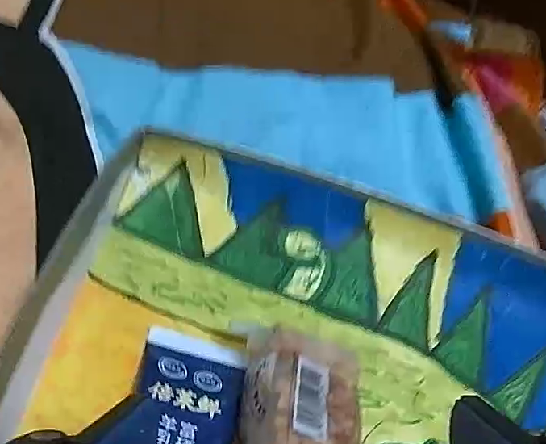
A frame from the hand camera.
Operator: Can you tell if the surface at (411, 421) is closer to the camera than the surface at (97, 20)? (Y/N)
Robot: Y
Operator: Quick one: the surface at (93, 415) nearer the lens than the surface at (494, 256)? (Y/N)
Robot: Y
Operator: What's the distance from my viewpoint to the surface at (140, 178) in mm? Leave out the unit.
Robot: 292
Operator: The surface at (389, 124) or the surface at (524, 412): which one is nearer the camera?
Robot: surface at (524, 412)
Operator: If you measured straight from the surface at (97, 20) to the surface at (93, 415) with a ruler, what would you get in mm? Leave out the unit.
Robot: 196
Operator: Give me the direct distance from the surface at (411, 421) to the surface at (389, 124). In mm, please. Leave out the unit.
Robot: 171
